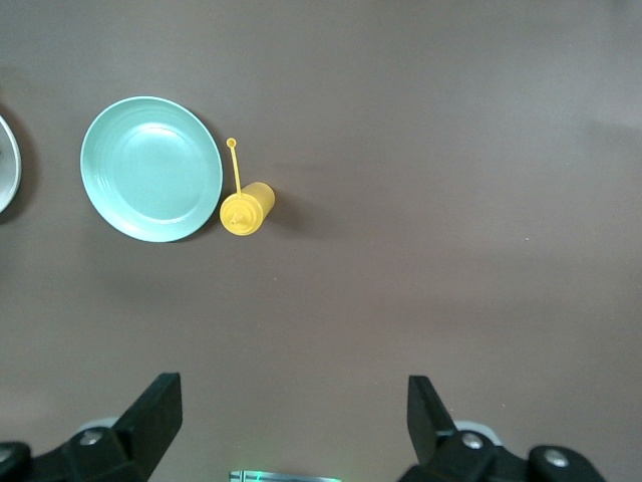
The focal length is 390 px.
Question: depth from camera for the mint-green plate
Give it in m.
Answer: Looks like 0.550 meters.

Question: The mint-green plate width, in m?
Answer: That'd be about 0.198 meters.

